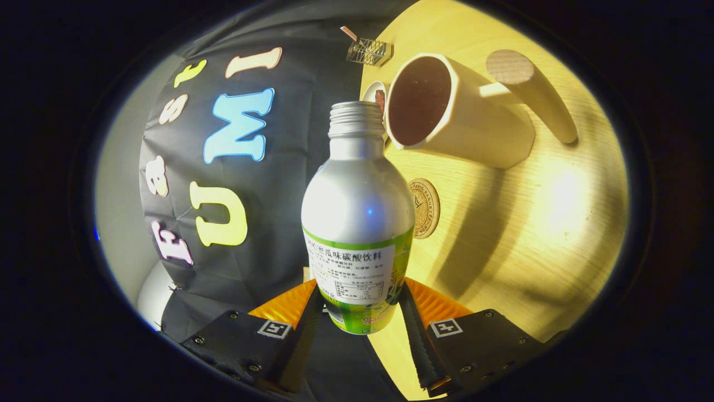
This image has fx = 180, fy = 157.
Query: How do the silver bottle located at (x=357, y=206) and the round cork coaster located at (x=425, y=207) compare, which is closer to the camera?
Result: silver bottle
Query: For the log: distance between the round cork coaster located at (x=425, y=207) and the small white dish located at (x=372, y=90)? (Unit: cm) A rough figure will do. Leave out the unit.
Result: 37
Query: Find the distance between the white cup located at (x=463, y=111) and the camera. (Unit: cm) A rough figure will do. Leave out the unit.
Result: 8
